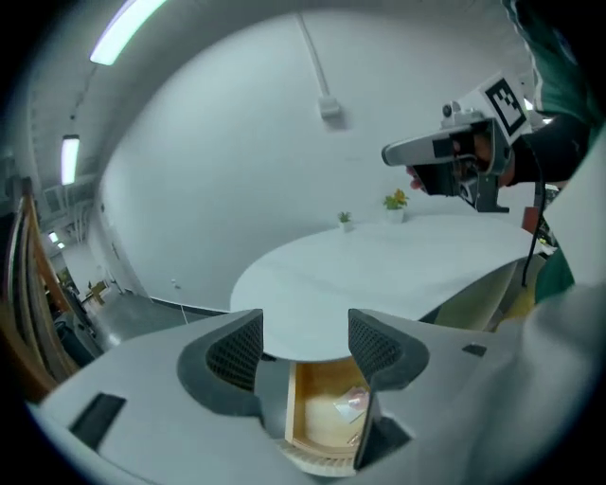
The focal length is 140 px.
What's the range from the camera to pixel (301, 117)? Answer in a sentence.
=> It's about 57.0 centimeters away.
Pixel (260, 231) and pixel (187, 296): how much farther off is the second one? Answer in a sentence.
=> I'd say 42.7 centimeters.
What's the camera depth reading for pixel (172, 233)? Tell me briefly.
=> Close to 96.2 centimeters.
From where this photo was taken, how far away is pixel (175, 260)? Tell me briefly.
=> Approximately 108.3 centimeters.
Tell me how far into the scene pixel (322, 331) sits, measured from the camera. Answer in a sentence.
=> It's about 22.4 centimeters away.
